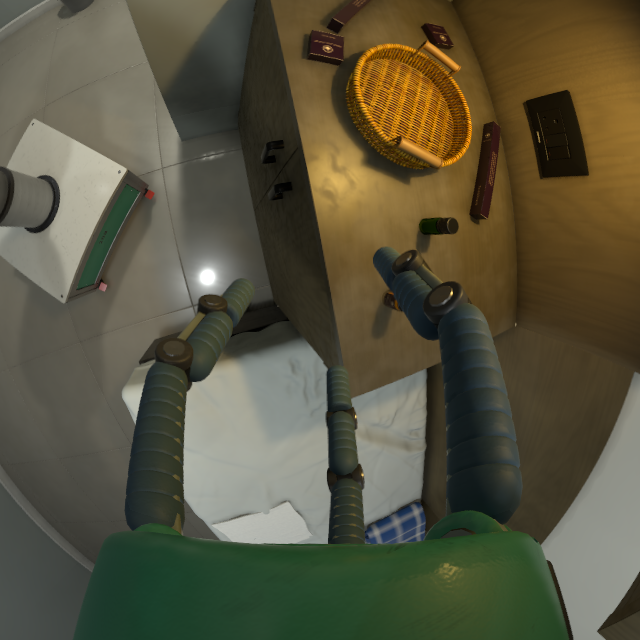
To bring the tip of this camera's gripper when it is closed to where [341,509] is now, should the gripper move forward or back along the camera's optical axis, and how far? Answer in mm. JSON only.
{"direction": "back", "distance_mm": 62}

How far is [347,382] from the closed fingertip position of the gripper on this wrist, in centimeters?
4.8

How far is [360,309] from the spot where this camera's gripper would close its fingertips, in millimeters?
219

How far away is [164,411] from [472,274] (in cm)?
48.4

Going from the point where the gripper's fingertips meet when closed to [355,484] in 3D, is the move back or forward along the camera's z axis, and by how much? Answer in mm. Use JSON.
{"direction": "back", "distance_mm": 45}

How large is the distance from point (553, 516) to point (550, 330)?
1.621 ft

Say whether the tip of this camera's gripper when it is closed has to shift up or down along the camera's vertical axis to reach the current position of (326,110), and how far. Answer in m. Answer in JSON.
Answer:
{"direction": "up", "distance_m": 0.270}

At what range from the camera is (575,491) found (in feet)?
1.159

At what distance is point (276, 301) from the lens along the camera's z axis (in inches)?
40.99

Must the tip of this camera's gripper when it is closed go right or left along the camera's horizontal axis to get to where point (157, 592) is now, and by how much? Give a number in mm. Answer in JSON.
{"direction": "left", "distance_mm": 18}

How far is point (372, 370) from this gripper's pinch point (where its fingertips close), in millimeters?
267

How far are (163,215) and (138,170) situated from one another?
9.47 inches

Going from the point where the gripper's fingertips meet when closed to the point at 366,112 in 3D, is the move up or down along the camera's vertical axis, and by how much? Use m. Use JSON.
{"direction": "up", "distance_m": 0.248}

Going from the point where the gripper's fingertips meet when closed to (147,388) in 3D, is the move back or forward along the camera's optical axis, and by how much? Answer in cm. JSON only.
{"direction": "back", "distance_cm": 9.0}

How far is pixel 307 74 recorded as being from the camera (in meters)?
0.271

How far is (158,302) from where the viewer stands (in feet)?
3.429

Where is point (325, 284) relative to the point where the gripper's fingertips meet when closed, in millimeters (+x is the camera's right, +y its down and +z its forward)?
(6, -46, 204)

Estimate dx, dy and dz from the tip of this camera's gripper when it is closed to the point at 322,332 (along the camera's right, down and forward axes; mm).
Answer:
(3, 22, 317)

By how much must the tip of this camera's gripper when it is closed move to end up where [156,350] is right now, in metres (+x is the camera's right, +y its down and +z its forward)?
(-0.059, 0.012, -0.079)

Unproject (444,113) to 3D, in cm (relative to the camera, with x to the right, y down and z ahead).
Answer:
(20.0, -33.1, 33.4)
